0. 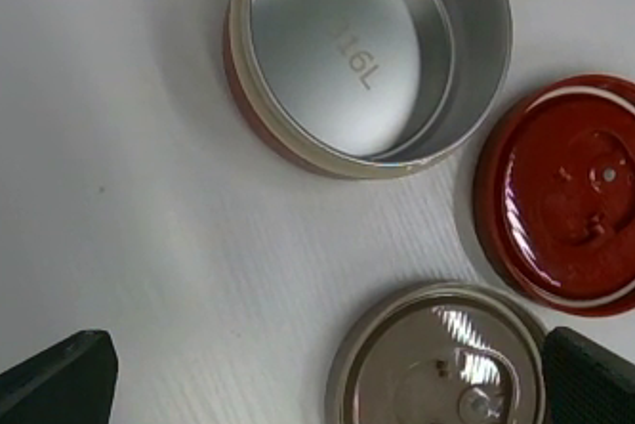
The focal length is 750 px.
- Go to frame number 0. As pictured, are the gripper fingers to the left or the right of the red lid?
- Left
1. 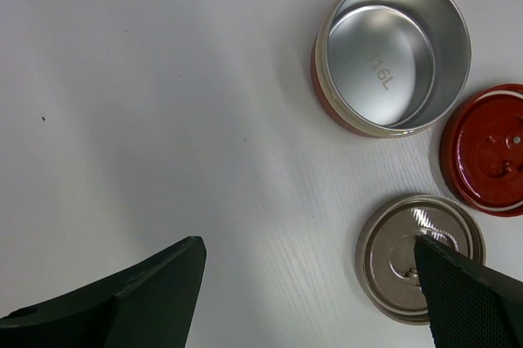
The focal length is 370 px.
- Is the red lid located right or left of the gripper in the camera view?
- Right
